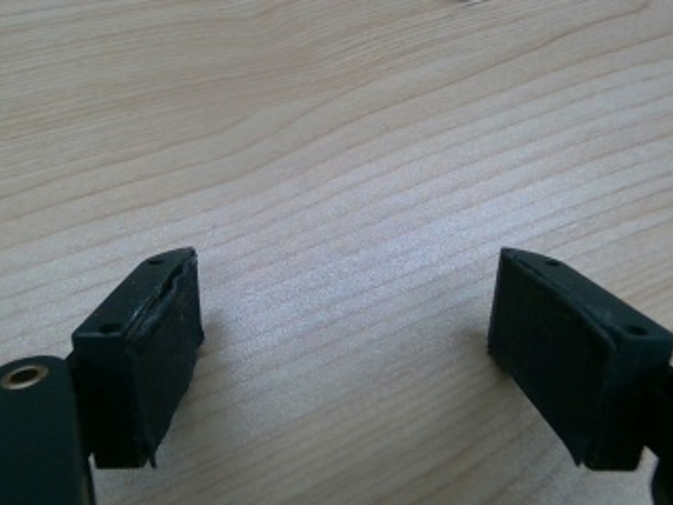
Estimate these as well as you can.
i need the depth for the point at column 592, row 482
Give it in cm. 9.5 cm.
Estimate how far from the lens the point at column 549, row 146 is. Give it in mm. 141 mm.
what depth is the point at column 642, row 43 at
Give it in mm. 168 mm.
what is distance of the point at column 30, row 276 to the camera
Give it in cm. 10.9 cm.
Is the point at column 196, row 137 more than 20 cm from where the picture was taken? No.
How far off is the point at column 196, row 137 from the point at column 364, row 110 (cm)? 5.3 cm.
